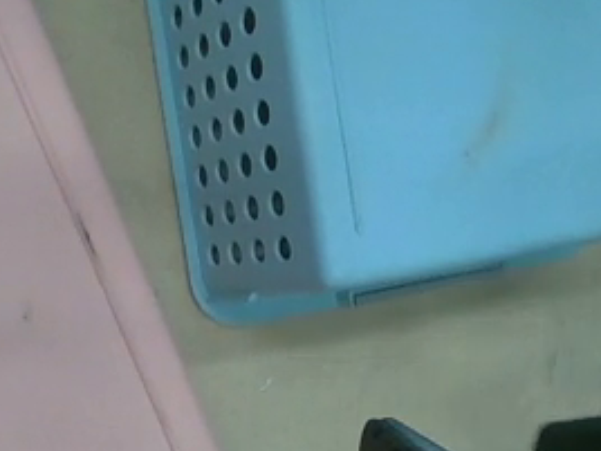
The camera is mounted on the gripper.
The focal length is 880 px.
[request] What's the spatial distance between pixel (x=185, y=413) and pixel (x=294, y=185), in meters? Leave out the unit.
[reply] 0.079
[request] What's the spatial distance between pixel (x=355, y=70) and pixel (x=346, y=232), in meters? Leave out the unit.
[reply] 0.050
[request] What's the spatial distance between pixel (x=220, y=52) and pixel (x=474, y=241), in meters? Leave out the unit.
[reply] 0.105
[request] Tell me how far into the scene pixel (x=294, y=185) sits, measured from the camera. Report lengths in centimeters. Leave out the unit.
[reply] 27.5
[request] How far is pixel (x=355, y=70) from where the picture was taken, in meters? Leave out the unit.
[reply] 0.280
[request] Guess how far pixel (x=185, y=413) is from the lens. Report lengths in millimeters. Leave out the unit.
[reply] 245
